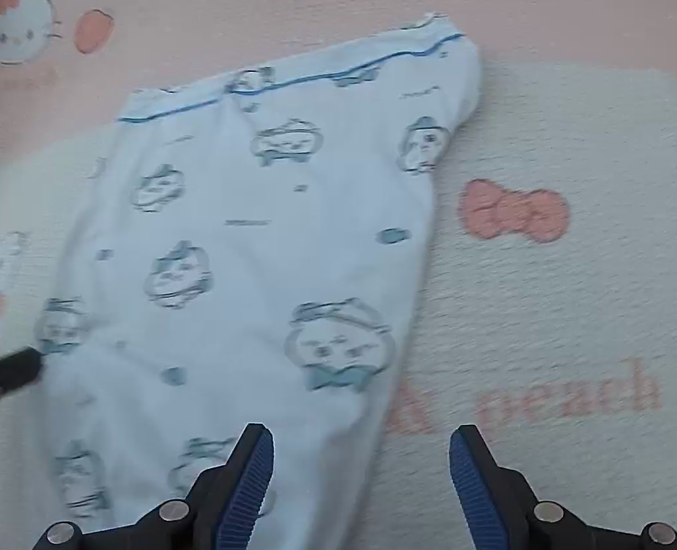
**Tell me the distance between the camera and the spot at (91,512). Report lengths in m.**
It's 0.149 metres away.

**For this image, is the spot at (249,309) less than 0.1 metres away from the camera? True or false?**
False.

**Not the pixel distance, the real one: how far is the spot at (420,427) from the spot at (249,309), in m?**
It comes to 0.088 metres.

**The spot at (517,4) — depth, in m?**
It's roughly 0.255 metres from the lens.

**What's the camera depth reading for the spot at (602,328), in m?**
Somewhere near 0.139 metres.

